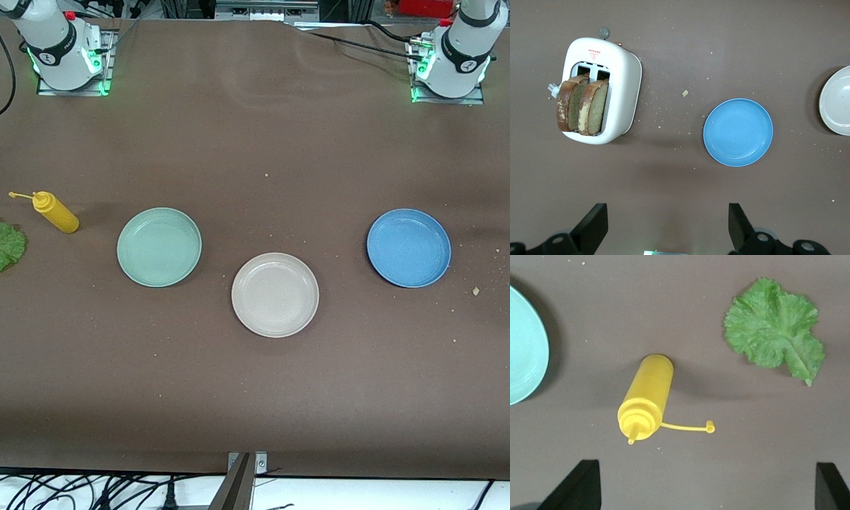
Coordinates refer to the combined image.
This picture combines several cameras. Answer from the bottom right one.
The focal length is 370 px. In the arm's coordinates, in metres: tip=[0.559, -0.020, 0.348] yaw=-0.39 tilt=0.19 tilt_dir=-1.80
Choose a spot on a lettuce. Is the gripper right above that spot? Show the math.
Lettuce: pixel (775, 327)
Where the gripper would land: (717, 304)
Error right in the picture: about 0.078 m
Error up in the picture: about -0.030 m
Picture right, in the arm's axes = (cos(yaw), sin(yaw)) = (cos(-0.39), sin(-0.39)) = (0.925, -0.380)
Picture up, in the arm's axes = (-sin(yaw), cos(yaw)) = (0.380, 0.925)
Move = error right * picture right + error up * picture up = 0.078 * (0.925, -0.380) + (-0.030) * (0.380, 0.925) = (0.061, -0.057) m
Target = tip + move = (0.559, -0.020) + (0.061, -0.057) = (0.620, -0.077) m
Distance to move = sqrt(0.061^2 + (-0.057)^2) = 0.083 m
Lined up (within 0.02 m)? 0.083 >= 0.02, so no
